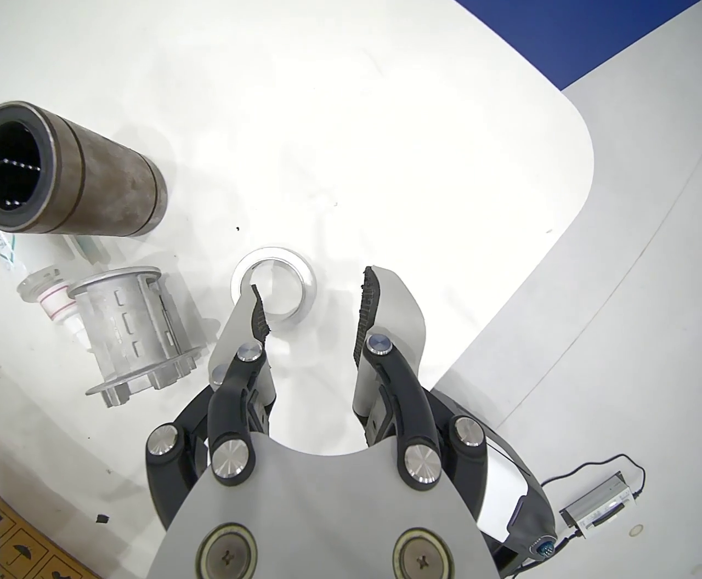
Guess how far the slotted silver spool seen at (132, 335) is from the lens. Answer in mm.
Around 128 millimeters.

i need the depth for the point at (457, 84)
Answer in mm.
Around 145 millimeters.

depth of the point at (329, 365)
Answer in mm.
Around 170 millimeters.

